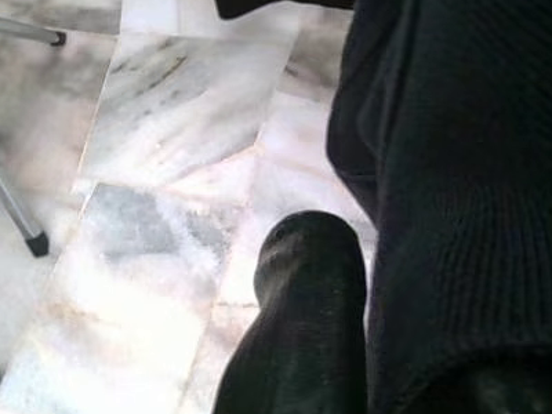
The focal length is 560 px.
I want to know how far pixel (29, 210) is from the camera. I need it in millimeters. Number only. -> 900
How far away does pixel (35, 7) sit from the point where this was shot (millimeters)? Number only. -> 1187
Which has more distance from the camera: pixel (211, 341) or pixel (450, 203)? -> pixel (211, 341)
Work out how far pixel (29, 210) is from pixel (211, 341). I need it in millimeters. Number only. -> 353
How much distance separates the camera from pixel (149, 155) (millimeters)? Number only. -> 951
What's the as-the-crow-flies distance from pixel (174, 51) to pixel (80, 231) (millimeters)? Number only. -> 360
What's the z-distance of pixel (80, 231) from the camera (millimeters)? Number only. -> 920
Calculate the distance from pixel (149, 155) to pixel (450, 203). I need it in millimeters. Number only. -> 912
